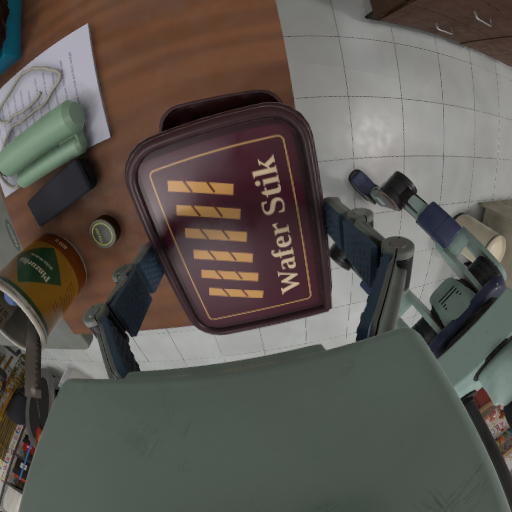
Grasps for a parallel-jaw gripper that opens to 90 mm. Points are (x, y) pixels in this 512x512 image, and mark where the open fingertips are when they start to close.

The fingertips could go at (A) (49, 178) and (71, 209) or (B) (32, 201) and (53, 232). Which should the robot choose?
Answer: A

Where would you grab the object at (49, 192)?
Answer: [[52, 175], [74, 208]]

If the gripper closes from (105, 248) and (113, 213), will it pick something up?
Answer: Yes

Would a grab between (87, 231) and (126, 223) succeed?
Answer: Yes

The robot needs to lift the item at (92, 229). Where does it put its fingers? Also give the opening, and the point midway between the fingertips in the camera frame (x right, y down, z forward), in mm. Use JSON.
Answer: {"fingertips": [[93, 213], [121, 246]], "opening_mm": 75, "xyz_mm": [-252, -44, 369]}

